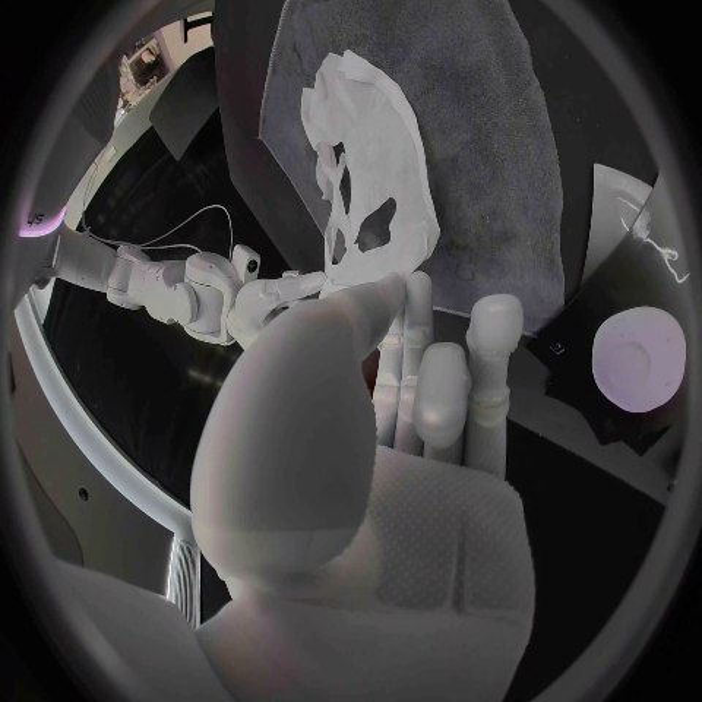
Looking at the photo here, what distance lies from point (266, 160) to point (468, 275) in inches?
13.05

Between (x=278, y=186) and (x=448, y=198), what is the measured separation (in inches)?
11.86

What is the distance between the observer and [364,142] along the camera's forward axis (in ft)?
0.418

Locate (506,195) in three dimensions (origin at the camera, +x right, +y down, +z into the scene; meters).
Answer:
(0.094, -0.077, 0.083)

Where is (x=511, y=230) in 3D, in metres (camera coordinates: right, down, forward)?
(0.104, -0.065, 0.094)

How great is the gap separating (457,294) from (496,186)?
9.8cm

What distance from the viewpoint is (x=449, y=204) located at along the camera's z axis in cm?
11.9

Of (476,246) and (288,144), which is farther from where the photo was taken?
(288,144)

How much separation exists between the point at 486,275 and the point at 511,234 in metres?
0.040

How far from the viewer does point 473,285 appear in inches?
5.97

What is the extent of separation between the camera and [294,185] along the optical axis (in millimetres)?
247

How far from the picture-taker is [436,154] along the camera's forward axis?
10.0 centimetres

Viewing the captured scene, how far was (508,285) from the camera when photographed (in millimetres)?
121

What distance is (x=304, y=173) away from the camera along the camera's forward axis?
213 millimetres

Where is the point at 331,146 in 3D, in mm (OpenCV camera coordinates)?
(-21, -162, 152)

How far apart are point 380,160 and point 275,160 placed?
206mm

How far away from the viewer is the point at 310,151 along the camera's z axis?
176 millimetres

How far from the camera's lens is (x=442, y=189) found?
0.115 meters
